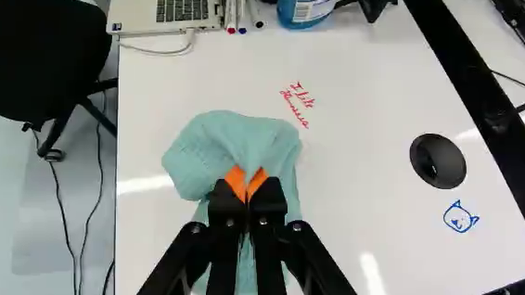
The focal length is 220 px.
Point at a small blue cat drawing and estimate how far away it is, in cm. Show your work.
Pixel: (461, 218)
Edges: (448, 207), (470, 228)
Size in the image = sqrt((470 - 448)**2 + (228 - 207)**2) = 30 px
Real size ~ 4.1 cm
Depth = focal length * real size / size in the image = 220 * 4.1 / 30 = 30.1 cm
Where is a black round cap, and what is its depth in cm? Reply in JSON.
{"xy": [439, 162], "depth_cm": 35.0}
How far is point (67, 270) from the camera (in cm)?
97.0
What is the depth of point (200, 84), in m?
0.40
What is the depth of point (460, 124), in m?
0.38
